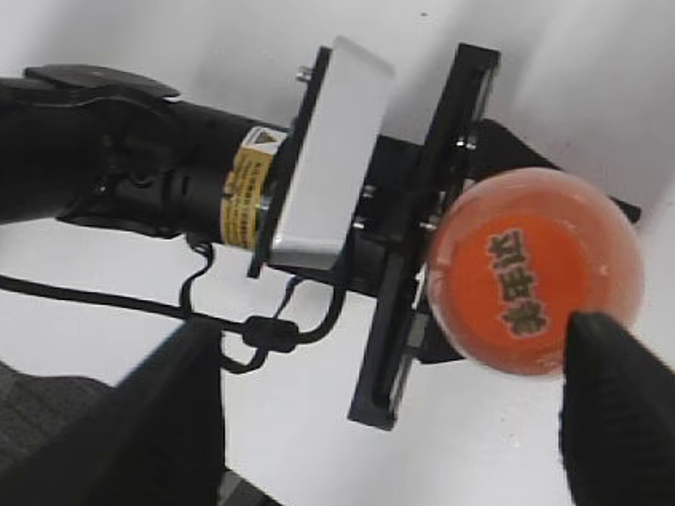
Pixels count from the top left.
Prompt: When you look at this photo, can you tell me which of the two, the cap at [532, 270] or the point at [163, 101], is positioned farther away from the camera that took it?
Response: The farther one is the point at [163, 101].

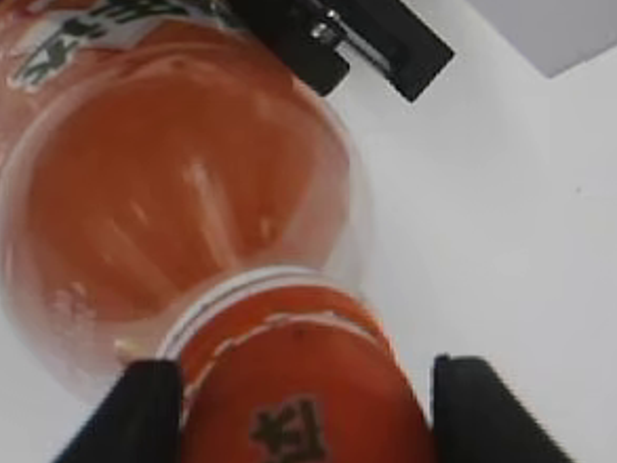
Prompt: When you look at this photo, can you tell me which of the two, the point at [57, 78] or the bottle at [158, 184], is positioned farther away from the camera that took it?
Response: The farther one is the point at [57, 78].

